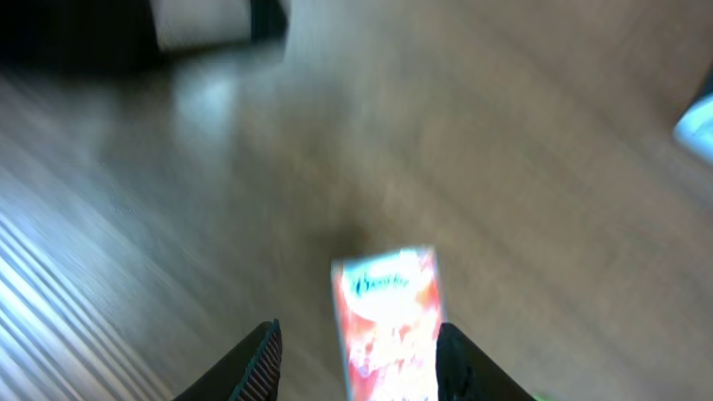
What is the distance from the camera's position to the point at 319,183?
0.216 metres

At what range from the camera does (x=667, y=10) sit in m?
0.246

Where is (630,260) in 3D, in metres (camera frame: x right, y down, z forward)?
(0.160, 0.035, 0.222)

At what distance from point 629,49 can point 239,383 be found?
29.0 centimetres

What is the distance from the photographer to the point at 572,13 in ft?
0.792

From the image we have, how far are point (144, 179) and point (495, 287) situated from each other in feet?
0.665

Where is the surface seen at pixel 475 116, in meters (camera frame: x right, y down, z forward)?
(0.070, -0.050, 0.227)

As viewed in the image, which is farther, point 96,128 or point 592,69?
point 592,69

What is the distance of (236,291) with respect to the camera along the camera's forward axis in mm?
205

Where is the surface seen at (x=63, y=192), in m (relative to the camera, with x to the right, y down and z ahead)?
(-0.158, -0.004, 0.206)

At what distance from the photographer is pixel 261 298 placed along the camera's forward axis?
0.206 m

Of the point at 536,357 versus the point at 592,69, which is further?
the point at 592,69

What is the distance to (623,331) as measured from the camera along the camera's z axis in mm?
216

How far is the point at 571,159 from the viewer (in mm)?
228

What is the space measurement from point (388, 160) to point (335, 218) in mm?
45

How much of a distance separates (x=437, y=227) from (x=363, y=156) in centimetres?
5.8

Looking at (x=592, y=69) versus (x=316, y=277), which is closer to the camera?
(x=316, y=277)

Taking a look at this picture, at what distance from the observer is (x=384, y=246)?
0.214 metres

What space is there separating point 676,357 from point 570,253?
84 mm

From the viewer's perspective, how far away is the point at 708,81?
236 mm

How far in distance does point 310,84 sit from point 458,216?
11.4 centimetres
